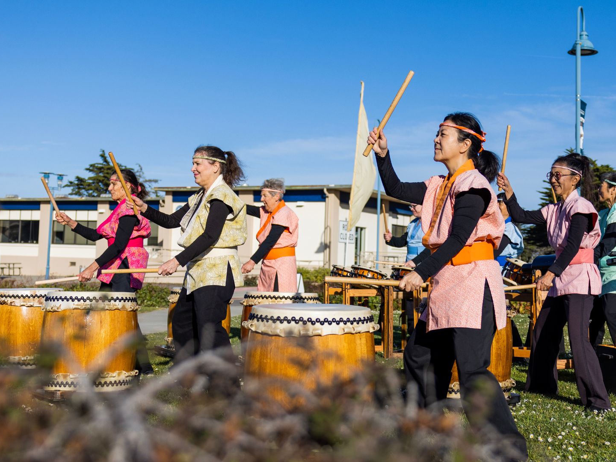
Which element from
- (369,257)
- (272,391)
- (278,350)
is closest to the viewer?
(272,391)

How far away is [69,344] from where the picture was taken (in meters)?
1.23

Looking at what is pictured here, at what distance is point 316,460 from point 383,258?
36.7 metres

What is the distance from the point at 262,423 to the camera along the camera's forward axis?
3.60ft

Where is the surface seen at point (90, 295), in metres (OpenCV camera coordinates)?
(-1.48, 0.44, 4.71)

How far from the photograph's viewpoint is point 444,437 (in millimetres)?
1080

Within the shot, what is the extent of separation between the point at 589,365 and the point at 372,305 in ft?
35.0

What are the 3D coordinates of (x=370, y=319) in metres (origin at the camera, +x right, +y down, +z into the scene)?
(0.32, 0.46, 3.52)

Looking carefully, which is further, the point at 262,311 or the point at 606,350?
the point at 606,350

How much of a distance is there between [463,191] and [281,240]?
11.2 feet

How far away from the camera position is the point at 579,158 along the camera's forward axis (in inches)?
200

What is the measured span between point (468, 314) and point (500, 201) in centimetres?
246

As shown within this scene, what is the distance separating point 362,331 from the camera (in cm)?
339

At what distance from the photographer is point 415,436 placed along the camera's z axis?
1090 millimetres

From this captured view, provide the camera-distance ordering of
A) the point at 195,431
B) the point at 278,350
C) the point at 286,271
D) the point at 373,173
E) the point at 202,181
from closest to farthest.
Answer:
the point at 195,431
the point at 278,350
the point at 202,181
the point at 286,271
the point at 373,173

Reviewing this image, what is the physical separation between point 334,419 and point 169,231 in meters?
36.5

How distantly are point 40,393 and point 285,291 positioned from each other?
4.99 metres

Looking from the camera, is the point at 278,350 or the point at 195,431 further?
the point at 278,350

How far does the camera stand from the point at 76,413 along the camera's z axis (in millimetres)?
1059

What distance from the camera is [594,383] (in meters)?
4.70

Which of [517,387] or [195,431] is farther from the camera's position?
[517,387]

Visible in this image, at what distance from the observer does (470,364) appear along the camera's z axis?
3265 mm

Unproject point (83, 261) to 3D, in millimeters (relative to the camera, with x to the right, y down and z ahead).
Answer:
(-12422, 1671, 38214)
